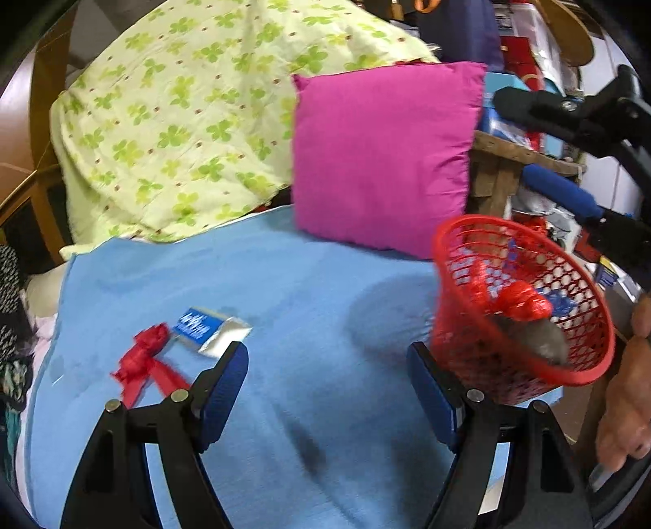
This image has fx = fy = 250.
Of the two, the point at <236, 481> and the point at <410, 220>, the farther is the point at <410, 220>.
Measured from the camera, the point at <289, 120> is 68.8 cm away.
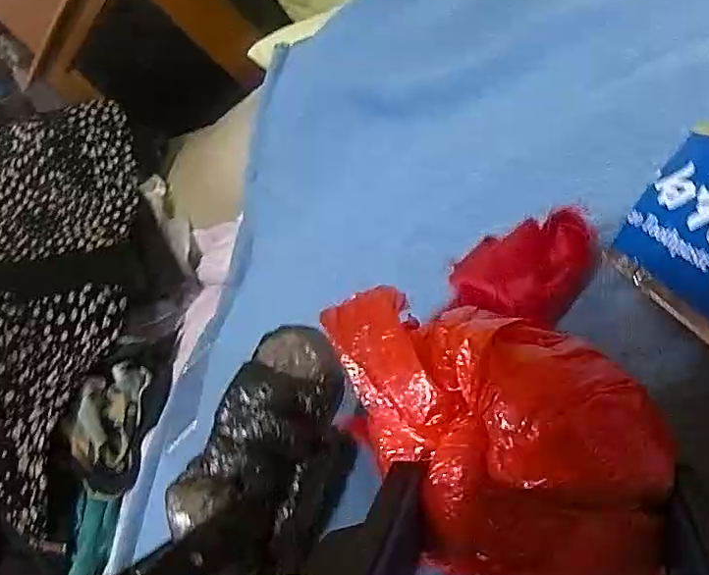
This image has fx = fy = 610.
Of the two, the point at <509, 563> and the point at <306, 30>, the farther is the point at <306, 30>.
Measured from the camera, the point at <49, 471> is 49.0 cm away.
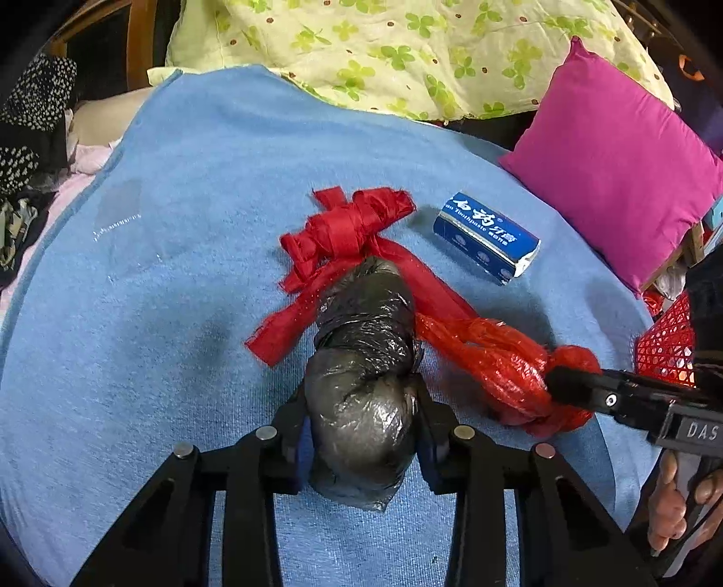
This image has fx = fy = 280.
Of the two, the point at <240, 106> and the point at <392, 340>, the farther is the point at <240, 106>.
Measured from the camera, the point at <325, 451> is 8.7 cm away.
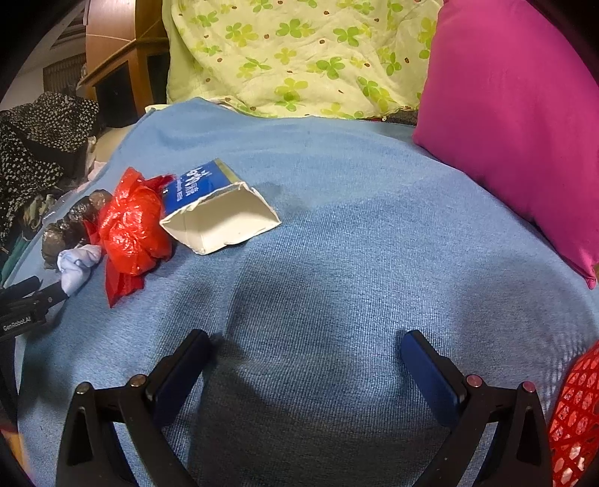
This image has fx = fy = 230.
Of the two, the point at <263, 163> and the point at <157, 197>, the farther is the point at <263, 163>.
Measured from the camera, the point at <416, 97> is 48.3 cm away.
